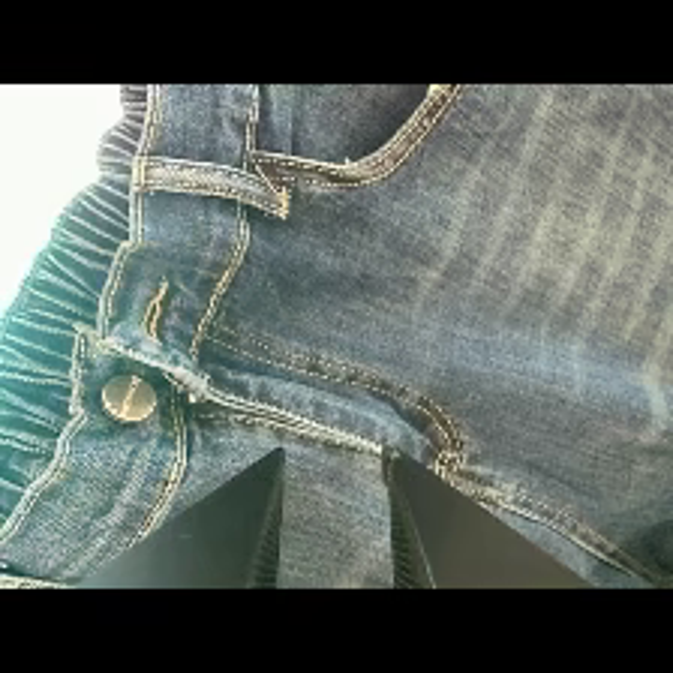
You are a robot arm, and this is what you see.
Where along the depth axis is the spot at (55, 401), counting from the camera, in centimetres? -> 24 centimetres
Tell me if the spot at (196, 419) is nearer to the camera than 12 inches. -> yes
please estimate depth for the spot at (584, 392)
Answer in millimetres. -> 336 millimetres
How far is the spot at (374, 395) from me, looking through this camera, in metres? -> 0.29 metres
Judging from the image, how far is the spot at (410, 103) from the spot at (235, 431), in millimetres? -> 148 millimetres
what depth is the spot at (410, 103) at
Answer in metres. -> 0.29 metres
